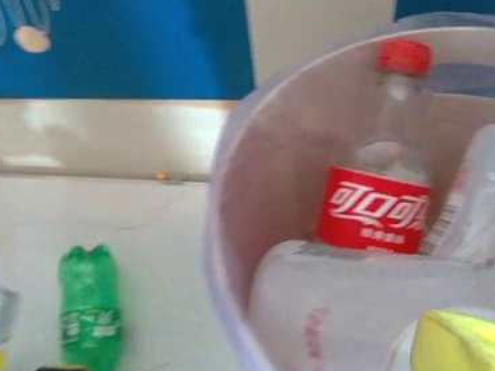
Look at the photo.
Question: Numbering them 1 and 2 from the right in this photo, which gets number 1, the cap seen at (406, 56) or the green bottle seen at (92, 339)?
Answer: the cap

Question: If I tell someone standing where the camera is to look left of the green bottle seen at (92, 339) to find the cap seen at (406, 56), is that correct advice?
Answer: no

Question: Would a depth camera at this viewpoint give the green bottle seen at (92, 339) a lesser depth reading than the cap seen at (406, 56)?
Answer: no

